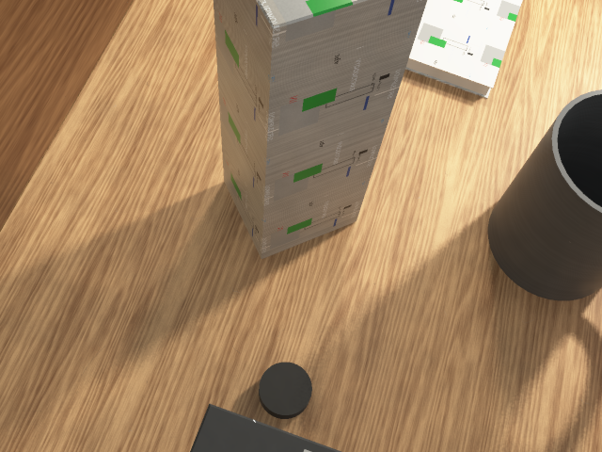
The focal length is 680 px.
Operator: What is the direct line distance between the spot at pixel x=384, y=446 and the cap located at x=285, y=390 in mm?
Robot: About 66 mm.
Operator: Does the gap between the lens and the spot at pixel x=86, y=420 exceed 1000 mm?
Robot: No
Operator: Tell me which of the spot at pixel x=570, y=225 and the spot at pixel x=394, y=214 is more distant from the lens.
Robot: The farther one is the spot at pixel x=394, y=214.
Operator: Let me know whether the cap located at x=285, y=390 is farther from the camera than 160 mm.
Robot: Yes
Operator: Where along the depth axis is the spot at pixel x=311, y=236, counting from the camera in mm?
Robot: I'd say 446 mm.
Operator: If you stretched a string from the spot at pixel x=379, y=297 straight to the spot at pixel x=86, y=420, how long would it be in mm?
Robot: Somewhere around 191 mm.
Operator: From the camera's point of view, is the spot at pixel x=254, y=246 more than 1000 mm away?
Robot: No
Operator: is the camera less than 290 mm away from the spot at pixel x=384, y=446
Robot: No
